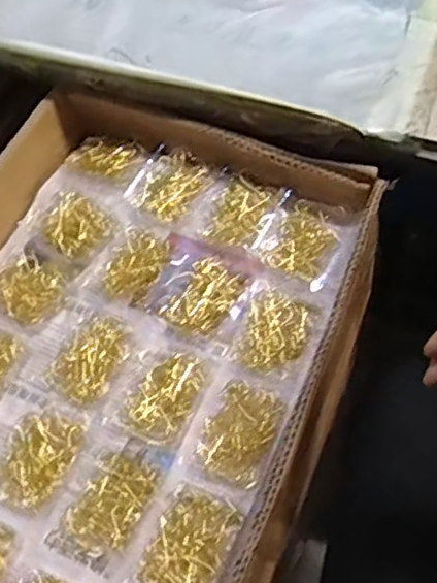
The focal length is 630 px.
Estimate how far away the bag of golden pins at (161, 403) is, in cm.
48.2
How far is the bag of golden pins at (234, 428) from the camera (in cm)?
45.7
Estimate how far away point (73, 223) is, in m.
0.540
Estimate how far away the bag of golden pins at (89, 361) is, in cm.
49.1
